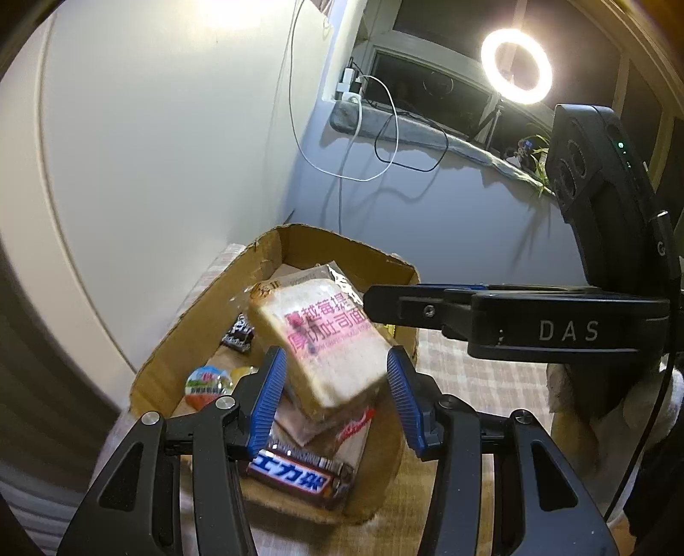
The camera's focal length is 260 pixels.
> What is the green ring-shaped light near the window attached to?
The ring-shaped light is white, not green, and it is mounted on a dark stand.
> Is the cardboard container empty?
No, it holds packaged food.
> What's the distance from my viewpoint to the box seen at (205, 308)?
Approximately 19.6 centimetres.
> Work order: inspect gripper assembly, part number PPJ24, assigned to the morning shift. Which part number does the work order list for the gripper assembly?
PPJ24
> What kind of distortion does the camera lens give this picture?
It has a wide-angle, fisheye-like distortion that makes straight edges look curved or tilted.
